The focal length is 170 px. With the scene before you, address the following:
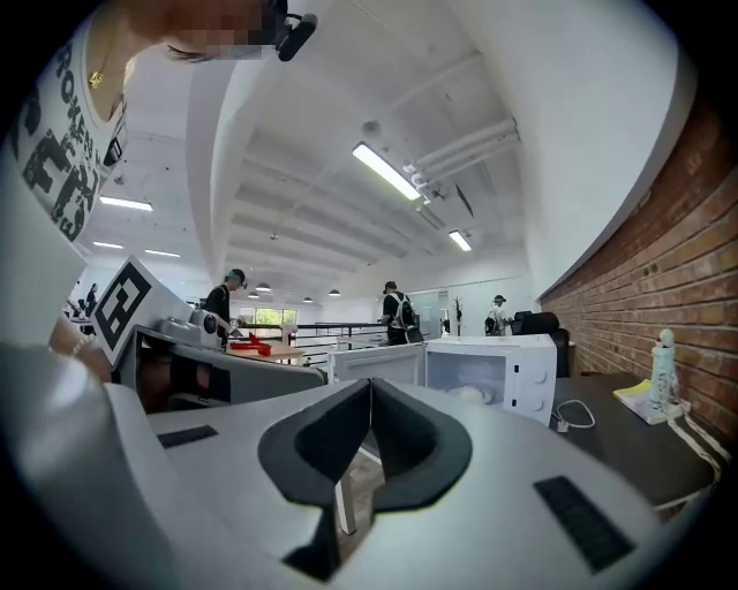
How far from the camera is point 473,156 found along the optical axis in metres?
1.472

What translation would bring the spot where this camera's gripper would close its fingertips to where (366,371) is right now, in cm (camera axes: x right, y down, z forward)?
(-0.7, 18.4, 38.8)

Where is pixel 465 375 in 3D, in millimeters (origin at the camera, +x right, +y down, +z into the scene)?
(455, 397, 730)

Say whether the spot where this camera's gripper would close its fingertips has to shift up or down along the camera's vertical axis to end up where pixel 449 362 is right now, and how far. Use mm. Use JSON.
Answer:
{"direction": "down", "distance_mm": 273}

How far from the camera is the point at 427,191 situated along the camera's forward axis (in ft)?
7.156

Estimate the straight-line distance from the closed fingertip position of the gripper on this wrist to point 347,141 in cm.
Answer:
267.1

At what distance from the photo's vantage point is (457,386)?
66.3 centimetres

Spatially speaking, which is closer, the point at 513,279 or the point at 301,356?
the point at 301,356

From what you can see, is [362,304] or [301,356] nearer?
[301,356]

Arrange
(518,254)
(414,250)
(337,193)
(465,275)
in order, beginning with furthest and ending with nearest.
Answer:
(414,250) > (465,275) > (518,254) > (337,193)

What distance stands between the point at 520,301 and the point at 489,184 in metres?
3.201

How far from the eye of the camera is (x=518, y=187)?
208.7cm

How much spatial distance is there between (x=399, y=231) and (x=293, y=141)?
3.041m

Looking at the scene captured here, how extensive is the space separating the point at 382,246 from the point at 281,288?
3.574 metres

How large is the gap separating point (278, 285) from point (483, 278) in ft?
21.122

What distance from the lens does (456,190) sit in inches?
86.04

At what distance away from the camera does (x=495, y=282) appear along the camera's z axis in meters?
4.264

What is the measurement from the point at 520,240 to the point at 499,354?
17.249 ft

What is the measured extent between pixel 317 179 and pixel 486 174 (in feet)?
8.377

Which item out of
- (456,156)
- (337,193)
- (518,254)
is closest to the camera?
(456,156)

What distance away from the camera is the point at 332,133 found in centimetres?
167.2

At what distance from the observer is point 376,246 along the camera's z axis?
5.043 metres

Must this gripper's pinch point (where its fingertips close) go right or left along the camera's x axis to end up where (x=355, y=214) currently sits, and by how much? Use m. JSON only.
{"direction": "left", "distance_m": 0.326}

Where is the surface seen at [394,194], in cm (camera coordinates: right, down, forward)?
(47.0, -193.4, 310.8)

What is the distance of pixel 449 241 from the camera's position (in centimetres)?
497.4

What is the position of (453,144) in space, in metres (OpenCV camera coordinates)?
(0.859, -1.541, 1.370)
